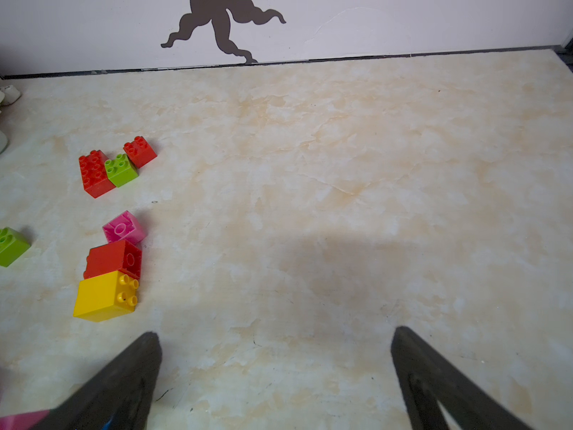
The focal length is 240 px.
If you want to line up with the green brick located at 2,249, is it a left or a right move?
1) right
2) left
-> 2
Along the gripper's pointing direction, would the green brick located at 2,249 lie beyond a 300 mm advance?
1) Yes
2) No
-> 2
